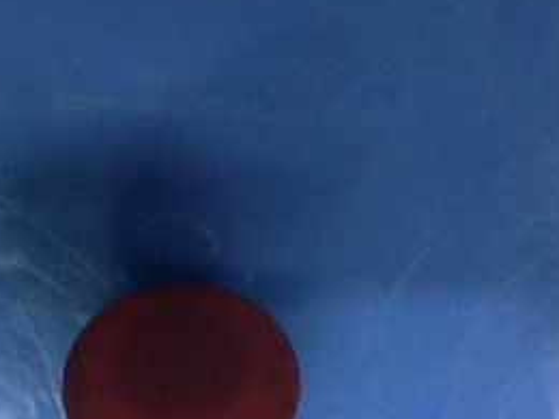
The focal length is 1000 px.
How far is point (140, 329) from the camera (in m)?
0.164
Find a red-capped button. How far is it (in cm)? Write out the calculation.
Pixel: (183, 379)
Edges: (65, 385), (299, 385)
Size in the image = 299 - 65 = 234 px
Real size: about 3.7 cm
Depth = focal length * real size / size in the image = 1000 * 3.7 / 234 = 15.8 cm
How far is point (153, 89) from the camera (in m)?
0.155
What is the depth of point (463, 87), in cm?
15.5
